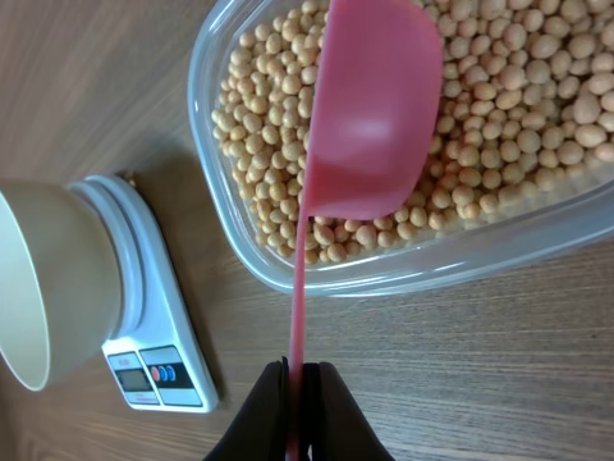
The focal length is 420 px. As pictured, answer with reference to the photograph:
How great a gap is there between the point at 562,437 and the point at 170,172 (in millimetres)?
290

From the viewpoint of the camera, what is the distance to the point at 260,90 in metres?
0.157

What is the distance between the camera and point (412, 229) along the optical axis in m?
0.139

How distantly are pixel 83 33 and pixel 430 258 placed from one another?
1.277 ft

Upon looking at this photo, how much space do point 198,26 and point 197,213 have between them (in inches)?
5.00

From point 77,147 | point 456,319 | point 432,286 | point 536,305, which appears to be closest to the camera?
point 432,286

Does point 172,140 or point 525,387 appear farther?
point 172,140

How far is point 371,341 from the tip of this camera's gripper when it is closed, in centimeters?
13.9

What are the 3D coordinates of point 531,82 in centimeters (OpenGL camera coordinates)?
(6.8, 4.5, -12.6)

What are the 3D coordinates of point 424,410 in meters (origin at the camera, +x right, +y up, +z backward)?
(0.060, -0.093, -0.214)

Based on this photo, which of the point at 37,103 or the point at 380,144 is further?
the point at 37,103

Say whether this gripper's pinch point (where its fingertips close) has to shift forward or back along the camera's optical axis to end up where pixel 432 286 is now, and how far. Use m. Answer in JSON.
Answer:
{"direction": "forward", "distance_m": 0.031}

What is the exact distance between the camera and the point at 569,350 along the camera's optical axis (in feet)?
0.543

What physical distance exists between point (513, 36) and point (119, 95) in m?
0.319

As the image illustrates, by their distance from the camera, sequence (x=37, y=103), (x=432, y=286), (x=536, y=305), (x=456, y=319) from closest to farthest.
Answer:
(x=432, y=286)
(x=536, y=305)
(x=456, y=319)
(x=37, y=103)

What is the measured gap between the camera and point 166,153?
318 millimetres

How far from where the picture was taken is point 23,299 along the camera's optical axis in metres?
0.377

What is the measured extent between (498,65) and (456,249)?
60mm

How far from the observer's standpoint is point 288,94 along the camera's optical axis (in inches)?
6.00

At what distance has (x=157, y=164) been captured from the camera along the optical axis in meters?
0.329

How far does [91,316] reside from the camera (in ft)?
0.955

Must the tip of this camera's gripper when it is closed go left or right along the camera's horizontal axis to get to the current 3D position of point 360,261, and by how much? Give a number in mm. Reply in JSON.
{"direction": "right", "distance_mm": 19}

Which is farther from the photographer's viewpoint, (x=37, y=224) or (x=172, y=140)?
(x=172, y=140)

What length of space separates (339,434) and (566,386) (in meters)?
0.151

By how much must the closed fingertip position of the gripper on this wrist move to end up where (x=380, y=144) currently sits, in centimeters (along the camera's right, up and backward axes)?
(2.1, 5.8, -1.7)

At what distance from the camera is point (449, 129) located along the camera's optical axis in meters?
0.139

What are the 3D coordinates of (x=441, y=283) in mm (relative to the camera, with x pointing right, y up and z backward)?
(40, -16, -124)
